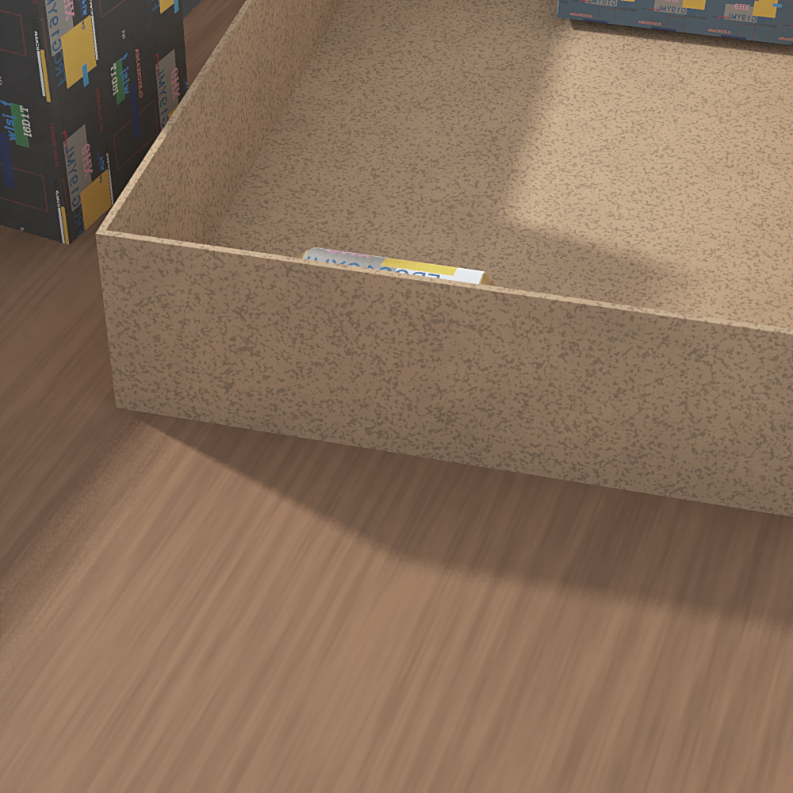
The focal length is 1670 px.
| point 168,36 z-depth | 1.123 metres |
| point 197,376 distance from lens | 0.930 metres |
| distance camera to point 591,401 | 0.879 metres |
